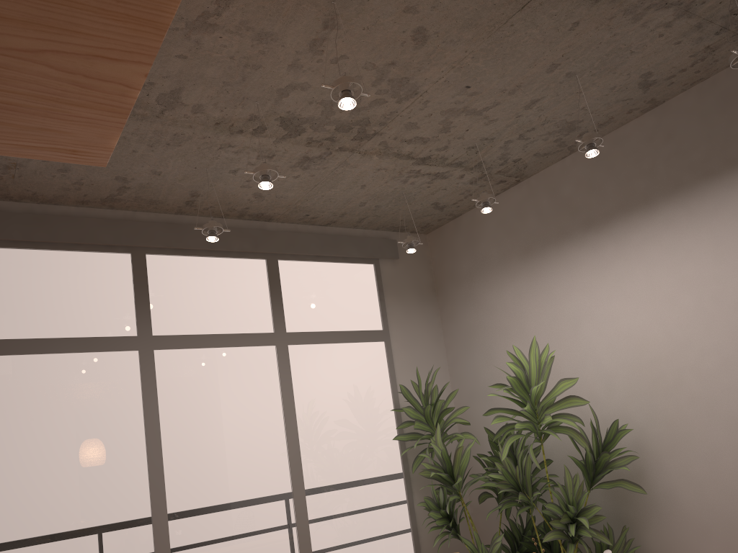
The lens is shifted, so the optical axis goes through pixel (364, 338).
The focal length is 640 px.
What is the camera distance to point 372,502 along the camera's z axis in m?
5.05

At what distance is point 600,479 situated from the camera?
161 inches

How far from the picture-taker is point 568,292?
15.1 feet

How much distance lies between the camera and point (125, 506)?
4.08 metres

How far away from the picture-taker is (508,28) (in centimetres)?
299

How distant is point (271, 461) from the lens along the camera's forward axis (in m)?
4.67

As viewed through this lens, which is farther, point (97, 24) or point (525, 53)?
point (525, 53)

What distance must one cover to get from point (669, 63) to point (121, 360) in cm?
377

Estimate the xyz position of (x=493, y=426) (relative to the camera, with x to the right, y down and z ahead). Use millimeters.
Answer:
(1072, 736, 5292)

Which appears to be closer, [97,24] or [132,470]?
[97,24]

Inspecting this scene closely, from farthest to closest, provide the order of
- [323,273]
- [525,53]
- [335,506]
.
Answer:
[323,273] → [335,506] → [525,53]

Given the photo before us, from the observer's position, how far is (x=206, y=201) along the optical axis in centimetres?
451

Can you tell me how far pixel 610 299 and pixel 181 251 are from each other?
9.97ft

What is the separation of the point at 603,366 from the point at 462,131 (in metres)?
1.85

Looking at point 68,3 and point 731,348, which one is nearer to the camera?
point 68,3

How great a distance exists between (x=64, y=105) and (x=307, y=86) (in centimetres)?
169

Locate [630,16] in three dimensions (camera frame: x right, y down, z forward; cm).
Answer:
(127, -153, 302)

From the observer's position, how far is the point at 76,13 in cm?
143

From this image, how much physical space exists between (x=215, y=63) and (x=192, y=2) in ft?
1.38

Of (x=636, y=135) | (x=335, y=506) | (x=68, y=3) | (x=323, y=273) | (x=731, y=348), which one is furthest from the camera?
(x=323, y=273)

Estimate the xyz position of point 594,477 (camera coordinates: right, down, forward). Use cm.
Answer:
(146, 88, 402)

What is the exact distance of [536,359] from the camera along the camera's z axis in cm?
407

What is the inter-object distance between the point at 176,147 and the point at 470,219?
105 inches
